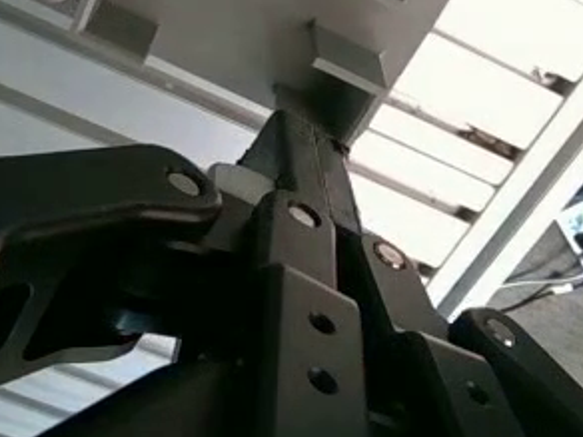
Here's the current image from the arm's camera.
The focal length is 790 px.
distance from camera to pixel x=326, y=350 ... 0.09 metres
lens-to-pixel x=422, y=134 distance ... 0.39 metres
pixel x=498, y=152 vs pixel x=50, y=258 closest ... Pixel x=50, y=258
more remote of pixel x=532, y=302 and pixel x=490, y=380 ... Pixel x=532, y=302
